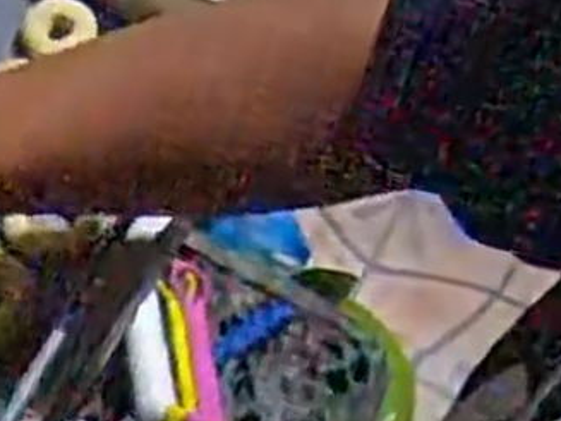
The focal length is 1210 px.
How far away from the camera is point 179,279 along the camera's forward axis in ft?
2.480

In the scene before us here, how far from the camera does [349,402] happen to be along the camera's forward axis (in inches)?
29.92

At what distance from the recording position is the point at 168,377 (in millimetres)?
716

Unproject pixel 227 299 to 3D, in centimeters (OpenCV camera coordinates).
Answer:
(-3.3, 5.6, 76.7)

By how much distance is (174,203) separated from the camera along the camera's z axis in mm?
534

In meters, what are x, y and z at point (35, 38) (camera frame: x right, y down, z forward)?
(-0.125, -0.088, 0.610)

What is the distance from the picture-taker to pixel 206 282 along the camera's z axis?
2.508ft

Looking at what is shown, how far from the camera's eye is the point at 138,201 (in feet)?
1.746

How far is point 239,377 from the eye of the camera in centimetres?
74.6

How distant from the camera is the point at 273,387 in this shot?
0.749m

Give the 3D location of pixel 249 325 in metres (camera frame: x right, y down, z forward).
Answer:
(-0.019, 0.071, 0.765)

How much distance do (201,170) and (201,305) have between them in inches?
9.71

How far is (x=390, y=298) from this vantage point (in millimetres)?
1524
